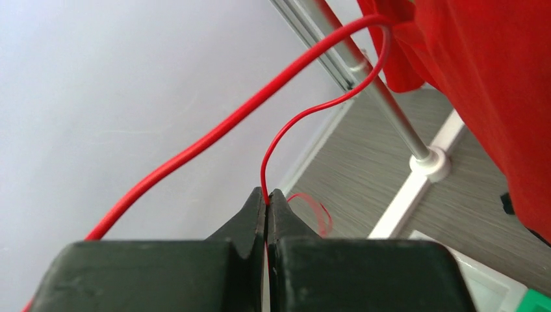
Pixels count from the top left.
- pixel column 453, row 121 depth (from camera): 0.476 m.
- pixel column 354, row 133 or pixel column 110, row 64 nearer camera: Pixel column 110, row 64.
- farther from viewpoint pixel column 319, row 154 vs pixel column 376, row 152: Pixel column 319, row 154.
